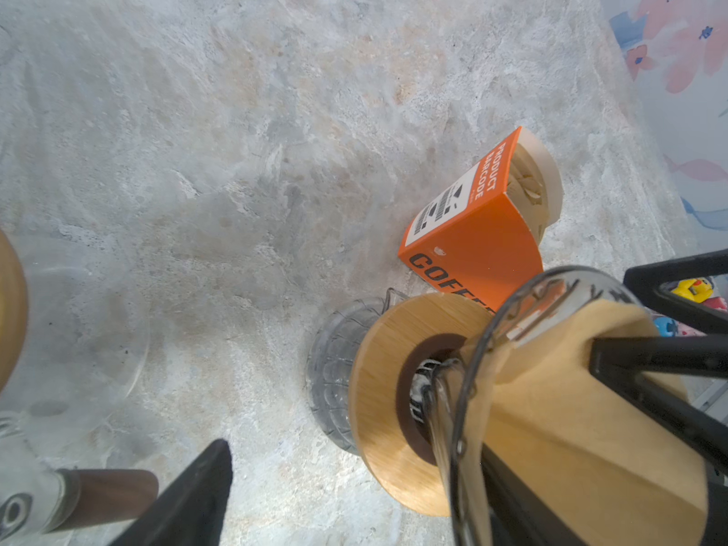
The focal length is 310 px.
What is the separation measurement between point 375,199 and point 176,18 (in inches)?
8.42

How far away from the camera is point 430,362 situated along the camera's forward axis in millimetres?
160

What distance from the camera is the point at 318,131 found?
0.28 meters

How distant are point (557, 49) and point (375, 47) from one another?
263 millimetres

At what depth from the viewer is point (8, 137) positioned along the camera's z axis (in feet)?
0.65

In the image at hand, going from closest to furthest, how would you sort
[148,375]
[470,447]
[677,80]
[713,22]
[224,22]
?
[470,447] → [148,375] → [224,22] → [713,22] → [677,80]

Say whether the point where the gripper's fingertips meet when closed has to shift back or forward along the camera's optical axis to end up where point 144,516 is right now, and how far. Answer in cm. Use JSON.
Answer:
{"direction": "back", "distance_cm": 3.2}

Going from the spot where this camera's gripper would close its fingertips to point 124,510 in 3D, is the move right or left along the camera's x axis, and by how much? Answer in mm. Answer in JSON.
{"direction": "left", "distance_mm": 113}

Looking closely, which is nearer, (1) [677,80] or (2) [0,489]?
(2) [0,489]

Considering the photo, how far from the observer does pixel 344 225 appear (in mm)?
269

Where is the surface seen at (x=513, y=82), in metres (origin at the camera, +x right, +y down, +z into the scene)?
(0.175, -0.209, 0.373)

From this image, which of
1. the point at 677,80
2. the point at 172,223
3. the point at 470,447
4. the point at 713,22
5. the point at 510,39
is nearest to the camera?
the point at 470,447

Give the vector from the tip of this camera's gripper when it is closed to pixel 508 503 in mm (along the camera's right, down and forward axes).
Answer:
(37, -5, -25)

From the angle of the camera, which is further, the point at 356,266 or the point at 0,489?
the point at 356,266

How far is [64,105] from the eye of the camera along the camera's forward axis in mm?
211

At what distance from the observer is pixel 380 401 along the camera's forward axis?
142 millimetres

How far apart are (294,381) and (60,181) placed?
8.26 inches

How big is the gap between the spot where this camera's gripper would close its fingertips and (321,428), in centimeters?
14.9

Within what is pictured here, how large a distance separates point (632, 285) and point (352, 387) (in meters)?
0.16

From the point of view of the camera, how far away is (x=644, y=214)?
1.366 feet

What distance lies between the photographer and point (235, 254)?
234 mm

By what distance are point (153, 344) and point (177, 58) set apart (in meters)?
0.21

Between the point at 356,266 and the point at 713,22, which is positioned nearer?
the point at 356,266

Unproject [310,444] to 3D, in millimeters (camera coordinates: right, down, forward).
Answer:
(-42, 123, 230)

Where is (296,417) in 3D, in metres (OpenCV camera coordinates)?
(-0.052, 0.103, 0.230)

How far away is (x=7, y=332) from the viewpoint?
9.3 centimetres

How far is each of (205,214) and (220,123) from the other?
7.3cm
